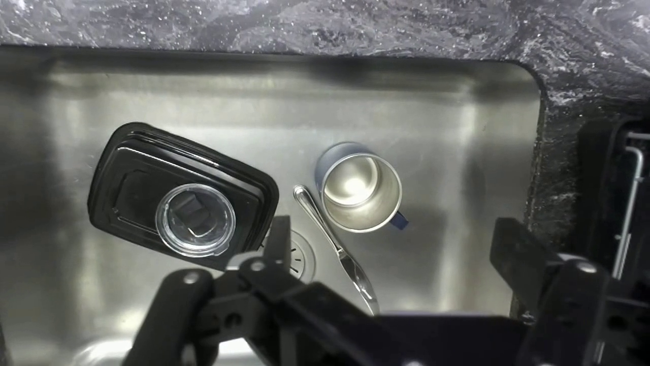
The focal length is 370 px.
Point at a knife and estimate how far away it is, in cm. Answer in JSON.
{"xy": [330, 239], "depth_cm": 50.8}
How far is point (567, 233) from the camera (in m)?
0.38
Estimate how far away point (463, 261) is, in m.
0.52
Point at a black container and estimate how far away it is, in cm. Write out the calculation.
Pixel: (137, 188)
Endpoints: (163, 252), (202, 145)
Apparent size = sqrt((202 - 163)**2 + (252 - 145)**2) = 114 px
Actual size ~ 13.8 cm
Distance from the camera = focal length * actual size / apparent size = 370 * 13.8 / 114 = 44.8 cm
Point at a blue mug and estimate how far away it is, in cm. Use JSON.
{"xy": [363, 195], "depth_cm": 49.3}
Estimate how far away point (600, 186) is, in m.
0.34
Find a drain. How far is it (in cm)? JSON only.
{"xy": [303, 256], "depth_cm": 51.6}
